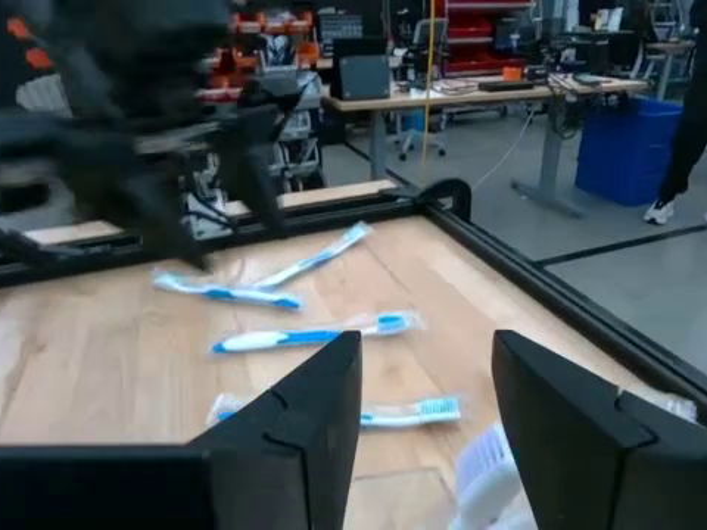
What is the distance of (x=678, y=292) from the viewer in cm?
198.4

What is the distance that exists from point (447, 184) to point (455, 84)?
204.5 centimetres

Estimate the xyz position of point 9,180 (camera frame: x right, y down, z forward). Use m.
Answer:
(-0.155, -0.038, 0.222)

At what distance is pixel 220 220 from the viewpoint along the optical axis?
2.108 feet

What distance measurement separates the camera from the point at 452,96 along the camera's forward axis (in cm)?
227.8

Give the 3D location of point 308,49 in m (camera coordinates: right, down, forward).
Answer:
(-0.198, -0.967, 2.134)

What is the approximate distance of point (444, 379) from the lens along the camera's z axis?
0.396 meters

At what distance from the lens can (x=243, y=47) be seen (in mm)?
1985

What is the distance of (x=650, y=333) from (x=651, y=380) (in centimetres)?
165.4

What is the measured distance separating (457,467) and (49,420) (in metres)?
0.312

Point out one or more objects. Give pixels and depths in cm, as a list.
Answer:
- black frame rail [554,280]: 49.7 cm

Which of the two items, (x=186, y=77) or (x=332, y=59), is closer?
(x=186, y=77)

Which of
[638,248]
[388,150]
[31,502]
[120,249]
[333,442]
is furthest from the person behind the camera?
[388,150]

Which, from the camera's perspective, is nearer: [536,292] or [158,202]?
[158,202]

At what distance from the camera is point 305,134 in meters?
2.212

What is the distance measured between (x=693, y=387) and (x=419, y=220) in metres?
0.421

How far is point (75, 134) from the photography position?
9.11 inches

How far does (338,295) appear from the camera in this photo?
52.5 centimetres
